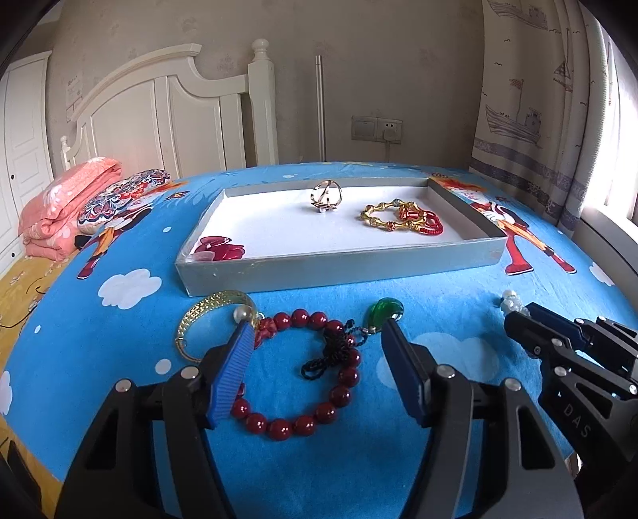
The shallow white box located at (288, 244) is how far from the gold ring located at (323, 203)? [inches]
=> Approximately 3 in
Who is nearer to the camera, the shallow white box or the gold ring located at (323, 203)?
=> The shallow white box
